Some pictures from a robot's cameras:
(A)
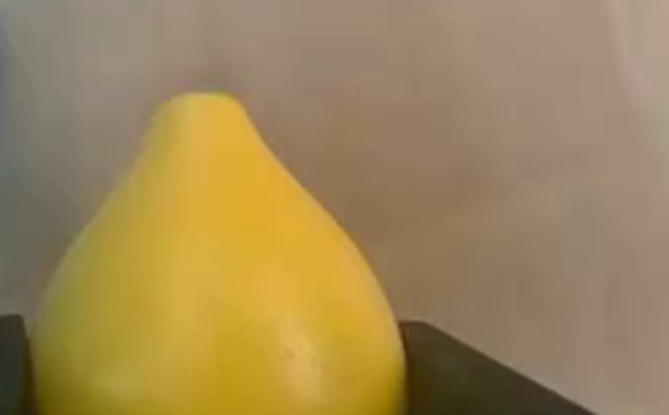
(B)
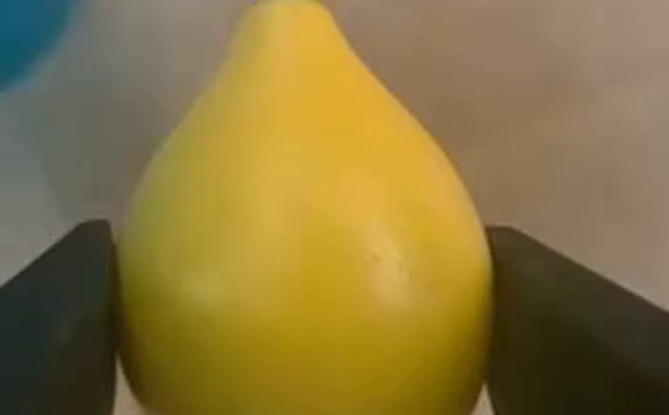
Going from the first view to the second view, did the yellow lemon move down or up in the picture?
up
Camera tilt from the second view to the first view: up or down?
up
